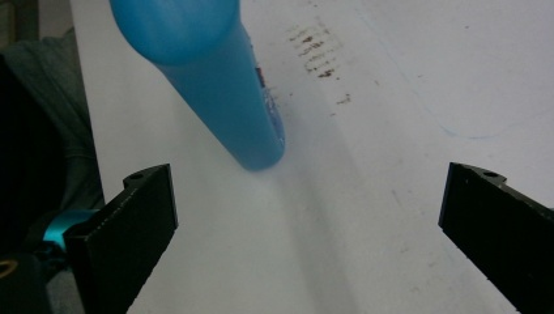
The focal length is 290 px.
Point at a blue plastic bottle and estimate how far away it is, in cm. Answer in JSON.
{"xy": [186, 34], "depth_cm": 10.4}
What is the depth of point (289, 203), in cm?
23.9
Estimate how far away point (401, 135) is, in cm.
24.5
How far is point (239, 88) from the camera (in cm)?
13.7
